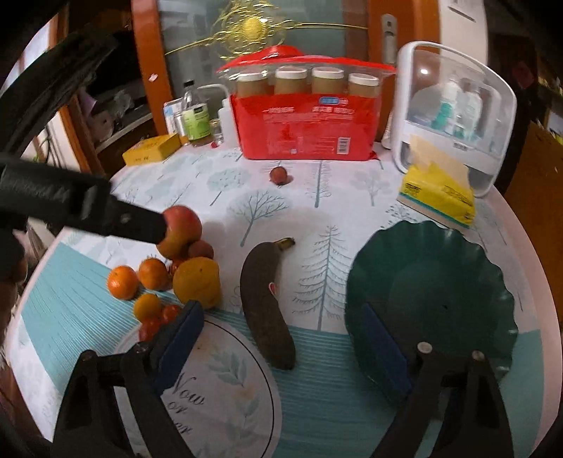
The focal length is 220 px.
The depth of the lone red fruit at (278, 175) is 348 mm.
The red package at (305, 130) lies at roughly 367 mm from the camera.
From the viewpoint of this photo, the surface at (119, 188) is 436 mm away.
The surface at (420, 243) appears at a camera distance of 237 mm.
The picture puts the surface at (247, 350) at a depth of 185 mm.
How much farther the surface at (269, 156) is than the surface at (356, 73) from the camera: 138 mm.
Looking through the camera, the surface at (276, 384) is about 161 mm away.
